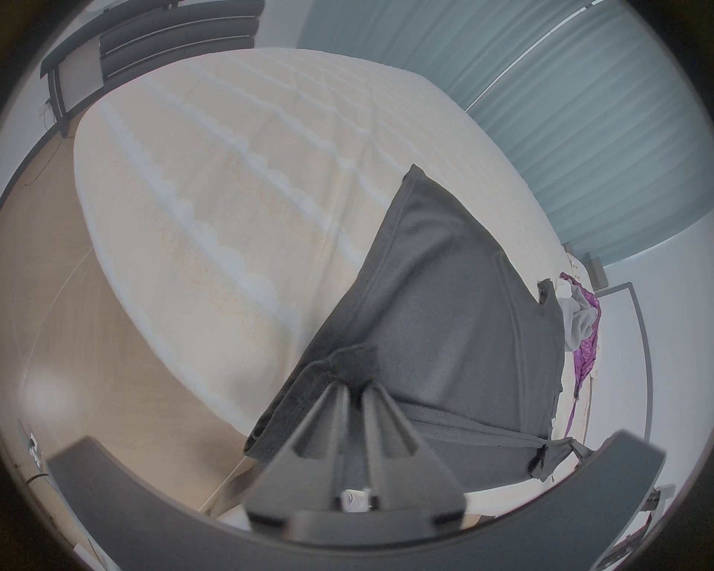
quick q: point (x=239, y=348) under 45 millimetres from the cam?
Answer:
Nope.
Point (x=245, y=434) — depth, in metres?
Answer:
That's 0.098 metres.
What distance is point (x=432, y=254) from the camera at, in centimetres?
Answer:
19.8 centimetres, roughly.
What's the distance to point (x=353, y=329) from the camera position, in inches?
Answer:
Close to 5.4 inches.
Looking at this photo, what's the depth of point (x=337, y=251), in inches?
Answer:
That's 6.0 inches.
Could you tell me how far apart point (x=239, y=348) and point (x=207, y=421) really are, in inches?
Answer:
That's roughly 2.3 inches.
